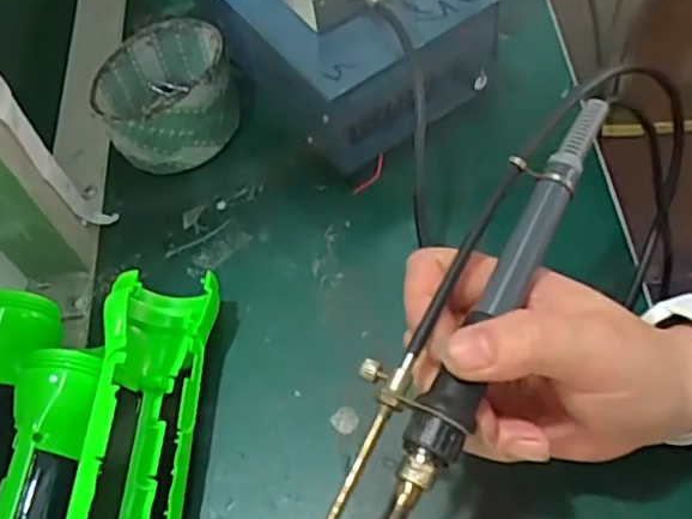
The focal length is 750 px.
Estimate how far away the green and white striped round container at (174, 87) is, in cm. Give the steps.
Opposite edges: (164, 19), (164, 174)
Actual size ~ 9.8 cm
Size in the image = 174 - 19 = 155 px
Depth = focal length * actual size / size in the image = 750 * 9.8 / 155 = 47.4 cm
